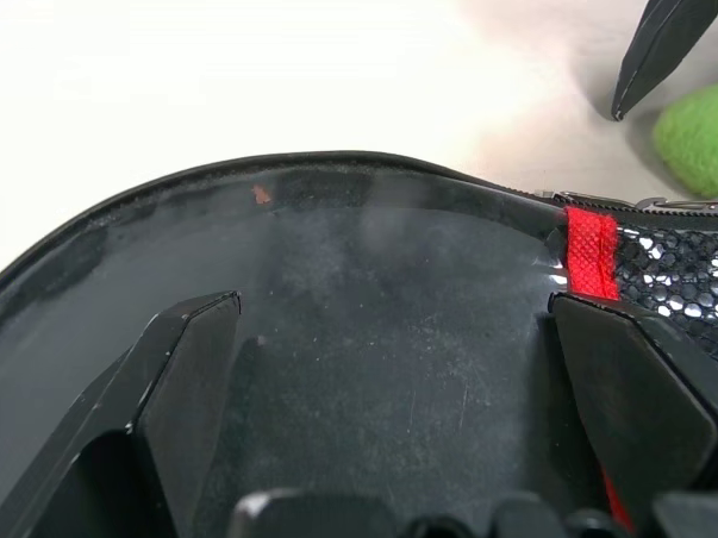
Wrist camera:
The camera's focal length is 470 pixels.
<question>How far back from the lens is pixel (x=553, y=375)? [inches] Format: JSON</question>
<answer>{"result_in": 4.0}</answer>
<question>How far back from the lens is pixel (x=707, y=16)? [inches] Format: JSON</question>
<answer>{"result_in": 6.2}</answer>
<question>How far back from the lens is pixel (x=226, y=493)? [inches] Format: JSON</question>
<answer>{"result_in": 3.6}</answer>
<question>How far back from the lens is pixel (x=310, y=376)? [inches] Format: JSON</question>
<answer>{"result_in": 4.1}</answer>
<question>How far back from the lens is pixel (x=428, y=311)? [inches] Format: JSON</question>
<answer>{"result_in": 4.4}</answer>
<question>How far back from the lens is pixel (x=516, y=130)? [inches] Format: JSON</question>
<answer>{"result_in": 6.6}</answer>
